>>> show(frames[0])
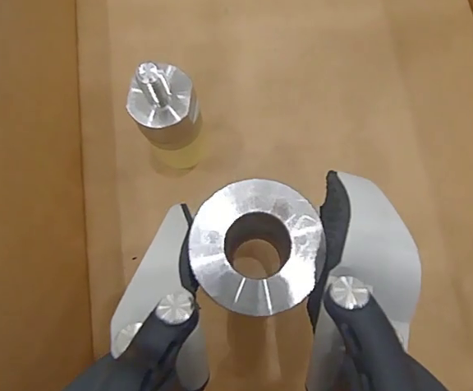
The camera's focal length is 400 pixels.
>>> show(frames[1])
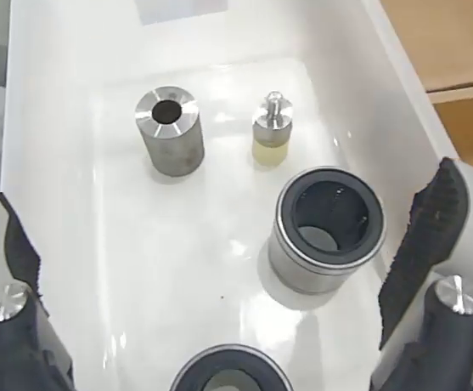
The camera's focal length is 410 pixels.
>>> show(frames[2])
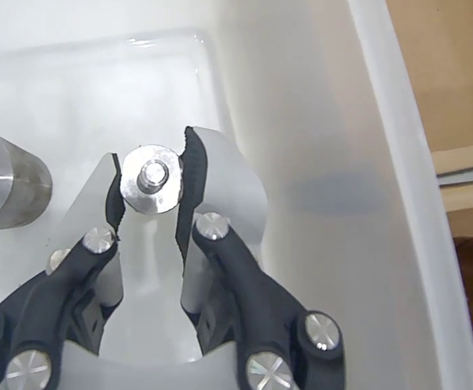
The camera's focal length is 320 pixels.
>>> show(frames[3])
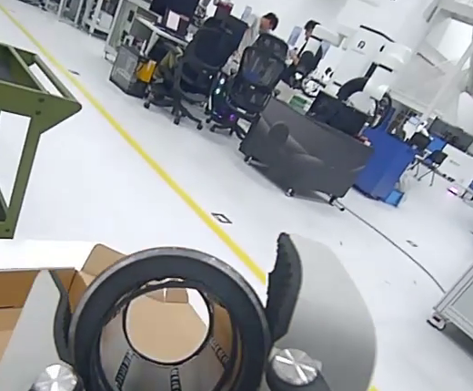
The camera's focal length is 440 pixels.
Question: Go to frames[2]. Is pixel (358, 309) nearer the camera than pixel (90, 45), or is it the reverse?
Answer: pixel (358, 309)

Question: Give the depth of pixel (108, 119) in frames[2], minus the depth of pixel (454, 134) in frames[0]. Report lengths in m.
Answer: -0.024 m

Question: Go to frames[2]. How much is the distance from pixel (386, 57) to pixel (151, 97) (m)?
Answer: 0.114 m

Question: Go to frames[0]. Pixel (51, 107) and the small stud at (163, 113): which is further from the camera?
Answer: pixel (51, 107)

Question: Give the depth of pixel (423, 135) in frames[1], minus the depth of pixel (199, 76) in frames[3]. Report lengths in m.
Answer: -4.167 m

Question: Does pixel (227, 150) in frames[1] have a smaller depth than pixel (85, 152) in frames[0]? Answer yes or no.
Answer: no

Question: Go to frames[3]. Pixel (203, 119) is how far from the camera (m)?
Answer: 4.844 m

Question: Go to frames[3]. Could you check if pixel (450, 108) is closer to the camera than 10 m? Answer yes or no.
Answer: yes

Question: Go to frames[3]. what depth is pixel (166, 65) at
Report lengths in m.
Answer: 4.347 m

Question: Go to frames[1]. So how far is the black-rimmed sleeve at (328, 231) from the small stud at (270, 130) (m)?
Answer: 0.071 m

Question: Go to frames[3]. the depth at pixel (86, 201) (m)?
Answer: 2.098 m

